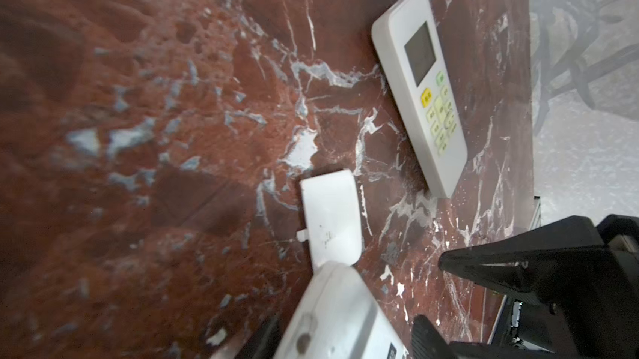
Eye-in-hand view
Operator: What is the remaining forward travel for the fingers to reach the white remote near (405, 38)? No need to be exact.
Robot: 10 cm
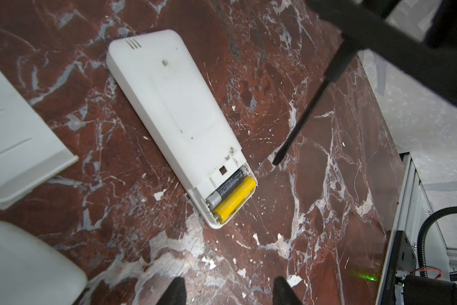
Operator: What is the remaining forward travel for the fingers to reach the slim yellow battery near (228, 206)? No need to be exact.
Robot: 6 cm
